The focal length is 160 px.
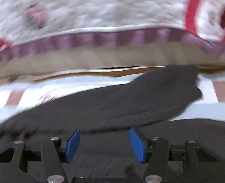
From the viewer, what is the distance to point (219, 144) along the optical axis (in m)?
0.256

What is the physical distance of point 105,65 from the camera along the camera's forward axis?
18.06 inches

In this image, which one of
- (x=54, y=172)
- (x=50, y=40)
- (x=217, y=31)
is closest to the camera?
(x=54, y=172)

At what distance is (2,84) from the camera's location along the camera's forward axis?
54.4 cm

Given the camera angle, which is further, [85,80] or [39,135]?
[85,80]

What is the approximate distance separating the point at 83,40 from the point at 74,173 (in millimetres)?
302

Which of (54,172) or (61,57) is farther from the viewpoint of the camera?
(61,57)

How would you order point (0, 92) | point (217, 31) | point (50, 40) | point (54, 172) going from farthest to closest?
1. point (0, 92)
2. point (50, 40)
3. point (217, 31)
4. point (54, 172)

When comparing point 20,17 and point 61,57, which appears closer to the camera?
point 20,17

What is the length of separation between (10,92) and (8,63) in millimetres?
107

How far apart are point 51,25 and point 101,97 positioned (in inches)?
8.48

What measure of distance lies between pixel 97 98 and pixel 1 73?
0.456m

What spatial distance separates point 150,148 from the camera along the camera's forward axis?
9.4 cm

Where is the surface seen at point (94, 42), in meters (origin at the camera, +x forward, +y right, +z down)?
(0.389, -0.043, -0.119)

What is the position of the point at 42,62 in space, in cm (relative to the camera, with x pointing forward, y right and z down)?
(48.2, -22.0, -9.1)

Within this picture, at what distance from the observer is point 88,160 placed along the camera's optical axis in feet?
0.986

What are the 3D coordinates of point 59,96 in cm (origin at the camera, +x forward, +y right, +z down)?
(43.8, -14.5, 1.4)

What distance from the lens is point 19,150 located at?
0.074 metres

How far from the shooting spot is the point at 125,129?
321 millimetres

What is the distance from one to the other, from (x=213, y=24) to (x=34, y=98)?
1.628ft

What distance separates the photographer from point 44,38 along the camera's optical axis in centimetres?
39.7

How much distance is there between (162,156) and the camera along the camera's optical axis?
0.075 metres

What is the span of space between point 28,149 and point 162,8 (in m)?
0.332
